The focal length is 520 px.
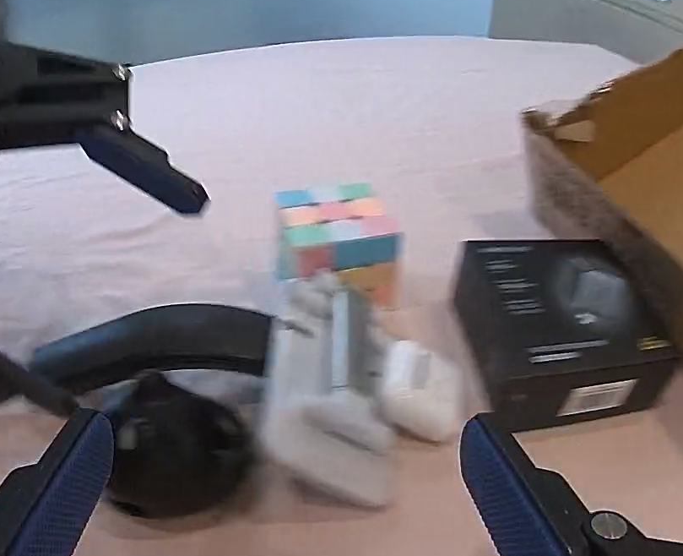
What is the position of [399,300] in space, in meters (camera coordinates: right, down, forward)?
(0.037, 0.014, 0.332)

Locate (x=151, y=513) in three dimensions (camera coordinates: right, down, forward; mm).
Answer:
(-79, 101, 197)

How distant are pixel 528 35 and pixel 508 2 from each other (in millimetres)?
144

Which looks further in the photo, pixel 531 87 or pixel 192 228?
pixel 531 87

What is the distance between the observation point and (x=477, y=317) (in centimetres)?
28.2

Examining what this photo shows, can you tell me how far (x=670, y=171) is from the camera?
1.330ft

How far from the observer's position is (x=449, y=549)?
208 mm

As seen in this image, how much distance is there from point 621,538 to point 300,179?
0.402 metres

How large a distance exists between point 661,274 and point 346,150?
0.312 m

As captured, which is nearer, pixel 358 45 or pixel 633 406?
pixel 633 406

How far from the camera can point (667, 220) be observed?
1.215ft

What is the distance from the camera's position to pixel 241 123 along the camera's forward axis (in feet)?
1.745

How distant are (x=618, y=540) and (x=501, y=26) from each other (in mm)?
1834

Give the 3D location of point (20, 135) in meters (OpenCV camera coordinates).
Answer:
(-0.133, -0.061, 0.184)

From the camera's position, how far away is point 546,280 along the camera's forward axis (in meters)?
0.282

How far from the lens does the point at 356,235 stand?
270mm

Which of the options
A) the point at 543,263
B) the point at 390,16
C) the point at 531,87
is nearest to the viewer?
the point at 543,263

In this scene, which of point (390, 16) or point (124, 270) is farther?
point (390, 16)

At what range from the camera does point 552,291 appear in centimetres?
27.4

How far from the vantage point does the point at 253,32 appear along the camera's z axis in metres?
1.536

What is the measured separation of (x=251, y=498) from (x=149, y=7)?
1.549m

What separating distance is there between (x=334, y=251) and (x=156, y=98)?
445 millimetres

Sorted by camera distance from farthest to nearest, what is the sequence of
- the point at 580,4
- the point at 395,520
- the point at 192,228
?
the point at 580,4 > the point at 192,228 > the point at 395,520
